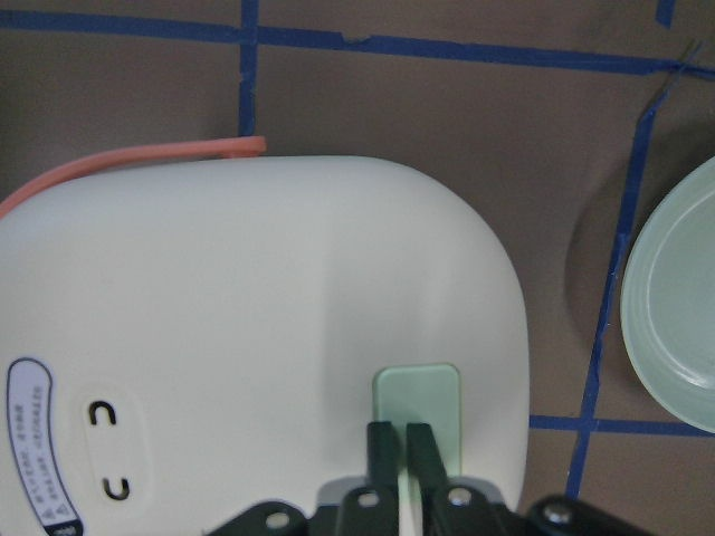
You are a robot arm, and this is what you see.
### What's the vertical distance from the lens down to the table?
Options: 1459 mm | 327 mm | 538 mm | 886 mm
327 mm

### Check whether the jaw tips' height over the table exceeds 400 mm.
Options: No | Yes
No

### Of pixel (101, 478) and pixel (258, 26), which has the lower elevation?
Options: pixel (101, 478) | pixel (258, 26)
pixel (258, 26)

